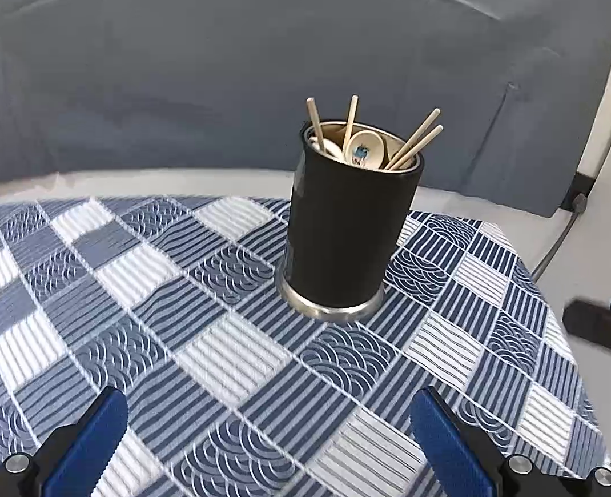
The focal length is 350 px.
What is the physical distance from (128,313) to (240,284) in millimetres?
122

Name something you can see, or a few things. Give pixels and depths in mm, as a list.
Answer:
- blue-and-white checked tablecloth (166, 354): 292 mm
- grey backdrop (269, 63): 427 mm
- black utensil holder (352, 231): 291 mm

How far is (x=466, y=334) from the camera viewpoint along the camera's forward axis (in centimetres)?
36.3

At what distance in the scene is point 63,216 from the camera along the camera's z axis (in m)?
0.420

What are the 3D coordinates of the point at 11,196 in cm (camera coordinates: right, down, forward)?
(-54.8, -12.2, 49.4)

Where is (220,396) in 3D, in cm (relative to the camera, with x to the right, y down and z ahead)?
(-7.0, 12.3, 27.0)

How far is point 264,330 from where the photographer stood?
0.330 metres

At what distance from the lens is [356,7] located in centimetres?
38.2

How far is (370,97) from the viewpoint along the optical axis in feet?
1.545

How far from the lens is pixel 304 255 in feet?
1.066

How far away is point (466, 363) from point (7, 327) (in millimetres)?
500

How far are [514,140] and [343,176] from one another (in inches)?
17.43

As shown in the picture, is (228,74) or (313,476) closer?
(313,476)

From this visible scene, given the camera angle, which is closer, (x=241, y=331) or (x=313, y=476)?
(x=313, y=476)

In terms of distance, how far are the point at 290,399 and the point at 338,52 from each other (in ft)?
1.390

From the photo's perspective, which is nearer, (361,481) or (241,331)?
(361,481)

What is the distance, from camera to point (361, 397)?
289 millimetres

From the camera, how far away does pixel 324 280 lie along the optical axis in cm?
33.0
